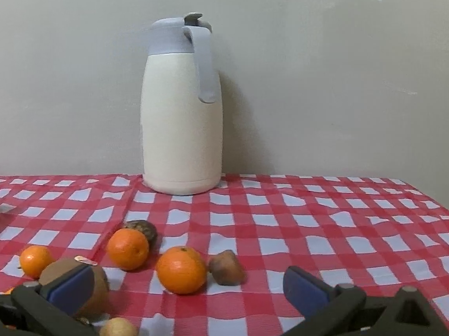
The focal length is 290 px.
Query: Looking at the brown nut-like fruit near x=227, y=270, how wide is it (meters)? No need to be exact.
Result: About 0.03 meters.
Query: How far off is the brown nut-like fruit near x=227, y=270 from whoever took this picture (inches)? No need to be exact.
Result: About 9 inches.
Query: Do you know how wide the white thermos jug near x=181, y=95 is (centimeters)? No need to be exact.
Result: About 12 centimeters.
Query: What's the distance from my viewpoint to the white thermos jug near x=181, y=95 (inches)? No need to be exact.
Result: About 15 inches.
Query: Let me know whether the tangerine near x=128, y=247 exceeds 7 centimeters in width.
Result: No.
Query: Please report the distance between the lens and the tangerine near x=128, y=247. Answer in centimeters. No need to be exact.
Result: About 26 centimeters.
